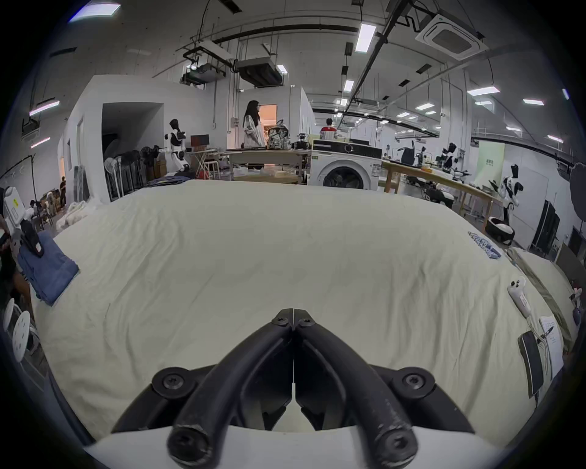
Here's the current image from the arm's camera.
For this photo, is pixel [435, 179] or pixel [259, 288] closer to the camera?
pixel [259, 288]
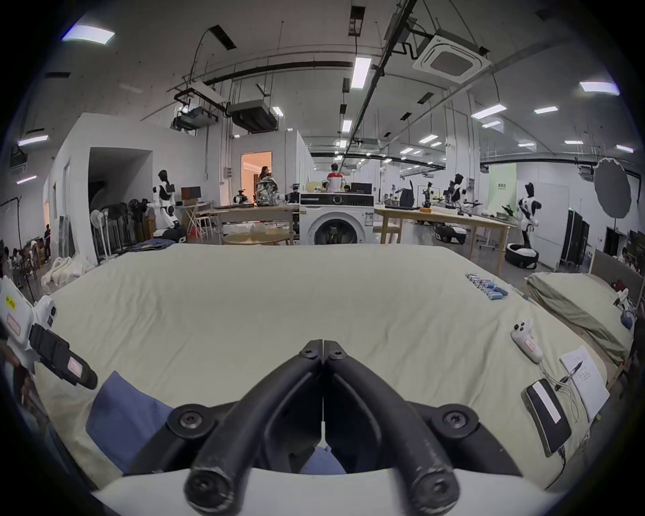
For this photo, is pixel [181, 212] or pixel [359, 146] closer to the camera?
pixel [181, 212]
